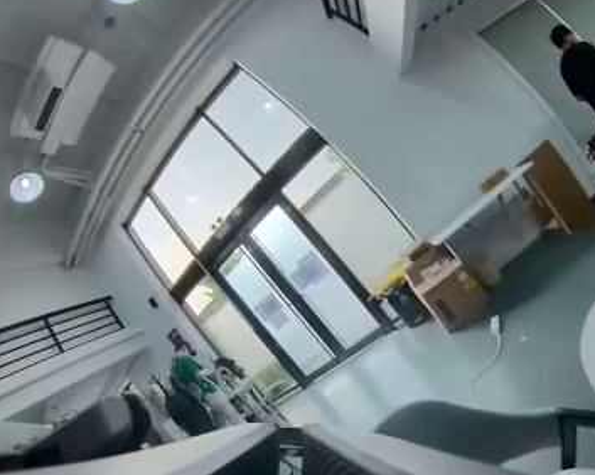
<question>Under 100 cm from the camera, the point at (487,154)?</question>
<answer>no</answer>
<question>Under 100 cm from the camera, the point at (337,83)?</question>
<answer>no</answer>
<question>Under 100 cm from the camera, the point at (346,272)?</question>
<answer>no</answer>
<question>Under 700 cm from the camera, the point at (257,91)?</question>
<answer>yes</answer>
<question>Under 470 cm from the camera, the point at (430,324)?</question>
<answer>yes</answer>
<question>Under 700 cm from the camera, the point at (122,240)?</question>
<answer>yes</answer>
